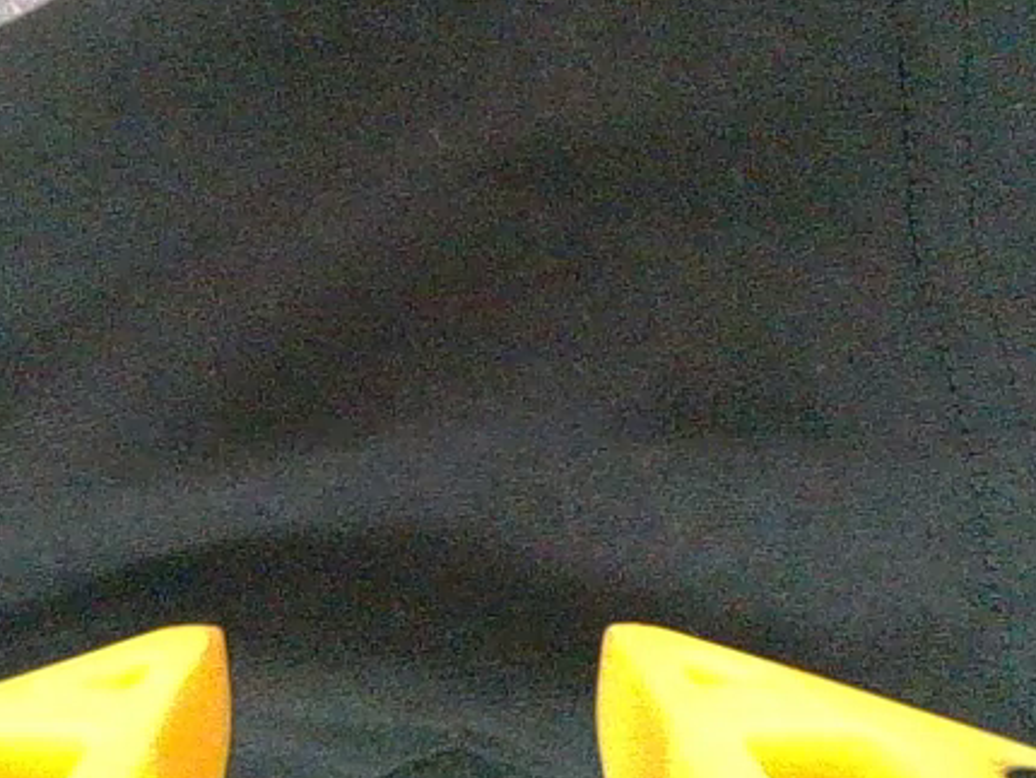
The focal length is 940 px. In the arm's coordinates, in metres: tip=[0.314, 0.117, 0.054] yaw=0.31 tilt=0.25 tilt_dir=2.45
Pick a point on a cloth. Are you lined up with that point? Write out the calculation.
Cloth: at (589, 215)
Going straight down, the gripper lands at: (451, 501)
Gap right in the image ≈ 0.017 m
Gap up in the image ≈ 0.040 m
Image right, in the arm's axes = (cos(yaw), sin(yaw)) = (cos(0.31), sin(0.31)) = (0.952, 0.305)
Image up, in the arm's axes = (-sin(yaw), cos(yaw)) = (-0.305, 0.952)
Move = gap right × image right + gap up × image up = 0.017 × (0.952, 0.305) + 0.040 × (-0.305, 0.952) = (0.004, 0.043) m
New position = tip + move = (0.314, 0.117) + (0.004, 0.043) = (0.318, 0.160) m
Distance to move = √(0.004² + 0.043²) = 0.043 m
Lined up (within 0.02 m)? 0.043 ≥ 0.02, so no
